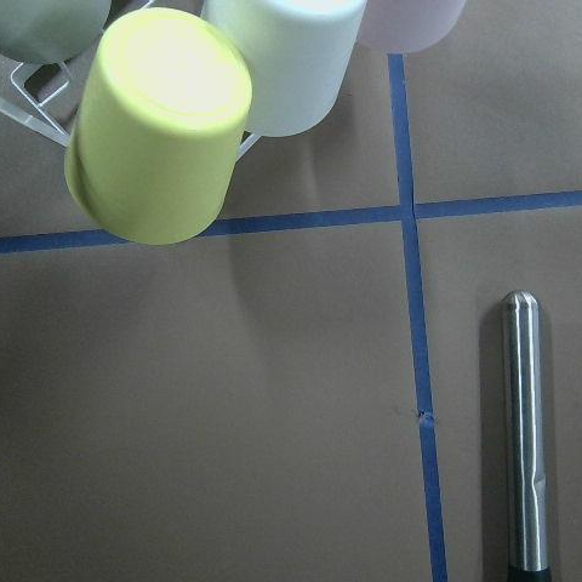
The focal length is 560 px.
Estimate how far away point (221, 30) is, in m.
0.224
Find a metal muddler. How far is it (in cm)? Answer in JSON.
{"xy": [529, 560], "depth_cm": 34.8}
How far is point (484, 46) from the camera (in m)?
0.365
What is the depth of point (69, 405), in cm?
35.4
